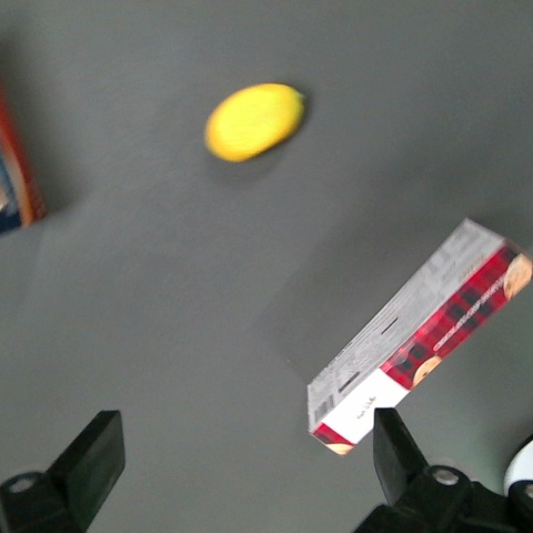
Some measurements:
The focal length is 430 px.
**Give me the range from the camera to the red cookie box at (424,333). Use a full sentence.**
Measured from the camera, the red cookie box at (424,333) is 0.349m away.

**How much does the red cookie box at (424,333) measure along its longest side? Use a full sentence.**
The length of the red cookie box at (424,333) is about 0.229m.

